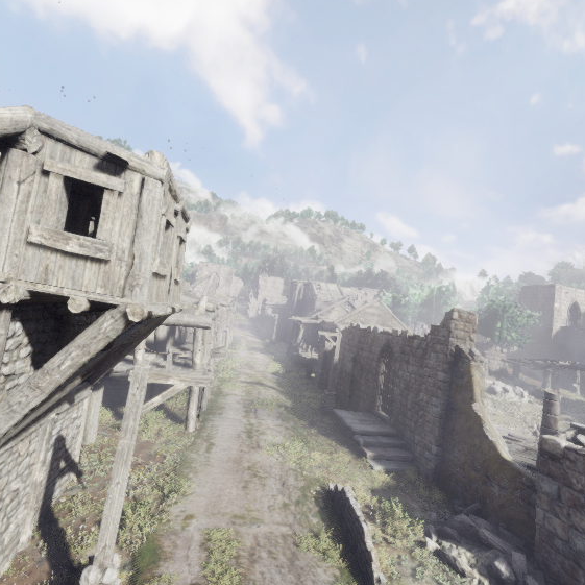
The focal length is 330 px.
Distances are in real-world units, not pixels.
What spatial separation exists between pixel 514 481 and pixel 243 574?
8.14 m

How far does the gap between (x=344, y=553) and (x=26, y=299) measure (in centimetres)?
937

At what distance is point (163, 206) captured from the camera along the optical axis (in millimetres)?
7053

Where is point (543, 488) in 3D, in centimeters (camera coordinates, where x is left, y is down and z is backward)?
(-674, 523, -886)

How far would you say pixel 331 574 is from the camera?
8223 mm

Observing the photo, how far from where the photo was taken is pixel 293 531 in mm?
9379

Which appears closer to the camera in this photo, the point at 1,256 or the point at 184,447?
the point at 1,256

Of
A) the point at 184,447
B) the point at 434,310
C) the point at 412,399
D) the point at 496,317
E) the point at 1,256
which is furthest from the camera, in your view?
the point at 434,310

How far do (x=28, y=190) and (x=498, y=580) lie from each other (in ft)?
44.8

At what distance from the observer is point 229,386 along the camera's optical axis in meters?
21.6

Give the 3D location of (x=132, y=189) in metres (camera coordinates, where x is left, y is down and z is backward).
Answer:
(3.03, -1.98, -6.43)

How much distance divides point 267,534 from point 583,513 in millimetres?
7805

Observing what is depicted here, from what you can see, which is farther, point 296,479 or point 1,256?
point 296,479

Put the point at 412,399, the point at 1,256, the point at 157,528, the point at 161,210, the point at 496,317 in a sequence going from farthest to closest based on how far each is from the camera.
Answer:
the point at 496,317, the point at 412,399, the point at 157,528, the point at 161,210, the point at 1,256

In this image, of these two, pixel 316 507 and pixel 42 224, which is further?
pixel 316 507

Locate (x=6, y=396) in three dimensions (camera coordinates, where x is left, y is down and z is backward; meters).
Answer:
(4.85, 1.77, -6.02)

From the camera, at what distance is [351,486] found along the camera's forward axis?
1226cm

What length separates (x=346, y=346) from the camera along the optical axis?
23.7 metres

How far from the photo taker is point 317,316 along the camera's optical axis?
122ft

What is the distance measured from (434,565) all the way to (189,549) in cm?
638

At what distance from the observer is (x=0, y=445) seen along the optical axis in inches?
241

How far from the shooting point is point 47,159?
6072 millimetres

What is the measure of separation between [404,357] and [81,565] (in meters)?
13.9
